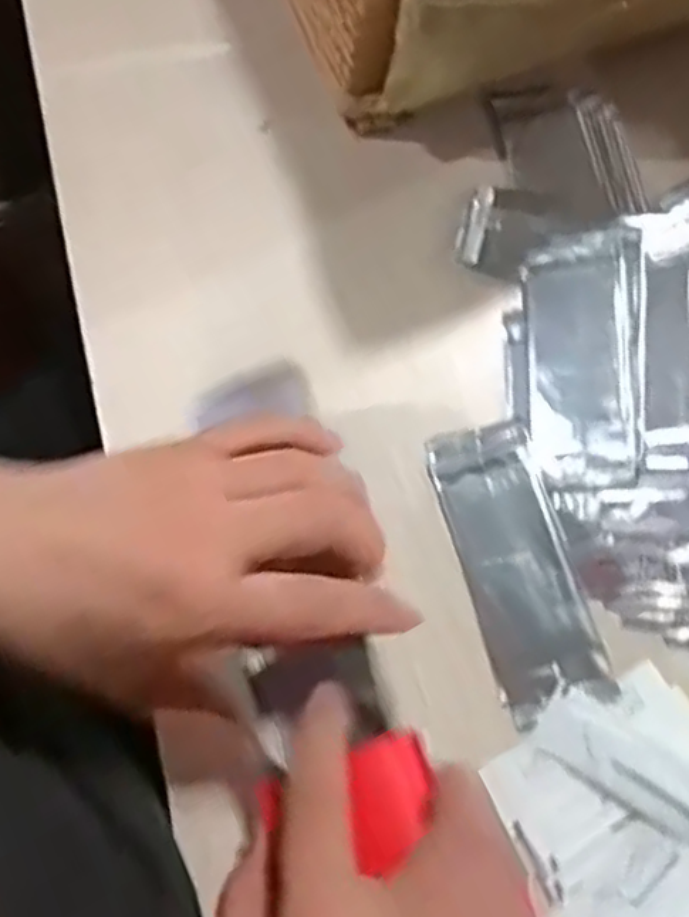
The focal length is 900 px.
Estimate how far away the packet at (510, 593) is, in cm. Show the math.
Endpoints: (432, 437), (532, 726)
Actual size ≈ 14.0 cm
Size in pixels = √((532 − 432)² + (726 − 437)²) = 306 px
Distance = focal length × actual size / size in pixels = 900 × 14.0 / 306 = 41.2 cm
